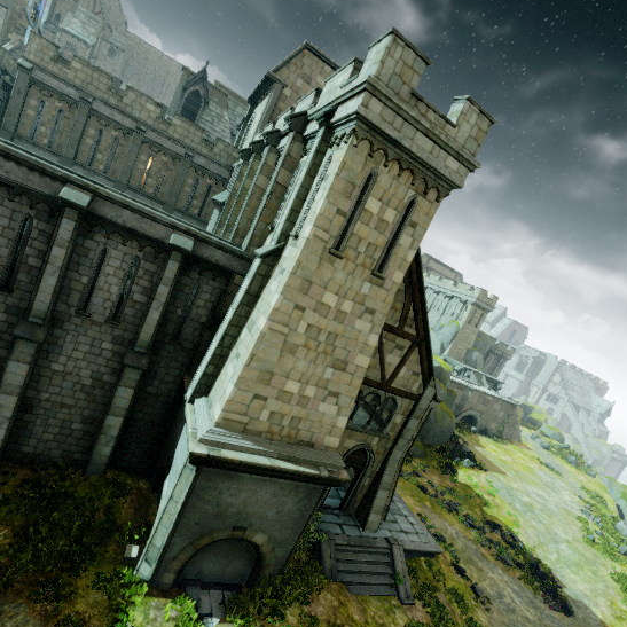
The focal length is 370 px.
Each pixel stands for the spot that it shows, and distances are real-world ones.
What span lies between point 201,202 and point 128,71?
61.4m

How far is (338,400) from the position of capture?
11.8m

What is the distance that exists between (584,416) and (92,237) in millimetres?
97483

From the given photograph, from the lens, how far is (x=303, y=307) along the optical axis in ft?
35.1

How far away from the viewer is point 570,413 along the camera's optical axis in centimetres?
7722

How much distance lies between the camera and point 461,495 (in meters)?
27.2

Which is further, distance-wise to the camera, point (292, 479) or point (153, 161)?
point (153, 161)

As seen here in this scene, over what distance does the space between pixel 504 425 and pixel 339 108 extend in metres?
47.6

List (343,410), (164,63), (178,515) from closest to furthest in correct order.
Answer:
(178,515), (343,410), (164,63)

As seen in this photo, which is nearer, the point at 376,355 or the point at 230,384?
the point at 230,384

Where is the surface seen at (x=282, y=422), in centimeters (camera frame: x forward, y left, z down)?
(1124, 95, 341)

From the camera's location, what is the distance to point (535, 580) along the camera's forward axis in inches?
807

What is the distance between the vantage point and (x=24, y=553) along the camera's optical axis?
990 centimetres

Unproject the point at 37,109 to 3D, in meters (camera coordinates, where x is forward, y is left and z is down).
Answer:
(22.91, 16.79, -12.34)

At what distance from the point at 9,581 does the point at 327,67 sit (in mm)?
29702

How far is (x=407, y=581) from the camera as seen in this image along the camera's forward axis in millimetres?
15393

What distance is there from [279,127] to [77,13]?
232 feet

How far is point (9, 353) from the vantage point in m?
11.5

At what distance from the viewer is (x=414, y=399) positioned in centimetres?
1622

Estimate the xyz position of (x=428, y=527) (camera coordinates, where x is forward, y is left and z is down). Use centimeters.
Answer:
(2082, -671, 1255)

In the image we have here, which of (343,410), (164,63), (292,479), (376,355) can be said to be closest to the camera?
(292,479)

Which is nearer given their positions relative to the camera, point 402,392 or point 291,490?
point 291,490

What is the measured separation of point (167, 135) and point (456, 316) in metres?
45.1
